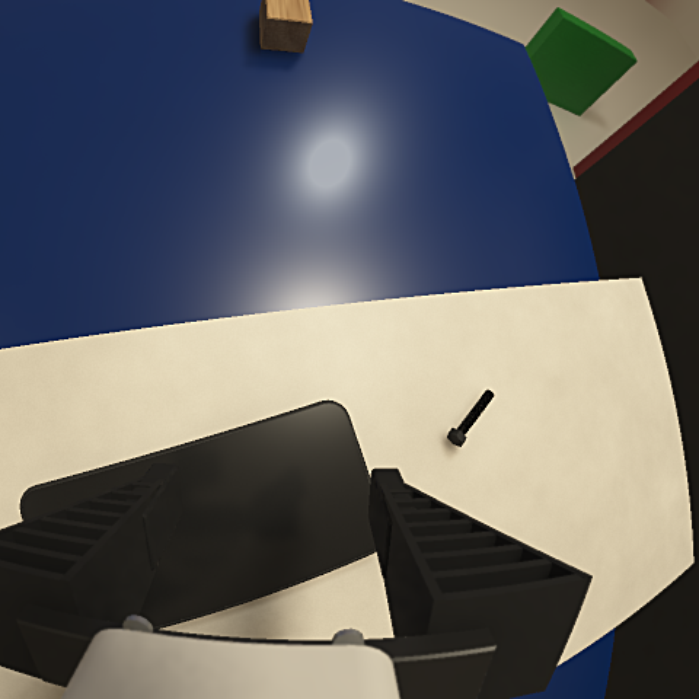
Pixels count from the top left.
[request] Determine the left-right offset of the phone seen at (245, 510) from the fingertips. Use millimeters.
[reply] 17 millimeters to the left.
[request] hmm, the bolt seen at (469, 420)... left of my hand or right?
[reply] Right.
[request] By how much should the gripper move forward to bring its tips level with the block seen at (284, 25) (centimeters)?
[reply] Approx. 15.4 centimeters.
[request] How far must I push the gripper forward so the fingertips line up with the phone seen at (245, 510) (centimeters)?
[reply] Approx. 4.6 centimeters.
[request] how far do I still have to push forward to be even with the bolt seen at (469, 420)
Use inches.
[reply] Approx. 3.5 inches.
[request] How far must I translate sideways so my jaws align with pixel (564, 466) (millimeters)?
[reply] 168 millimeters to the right.
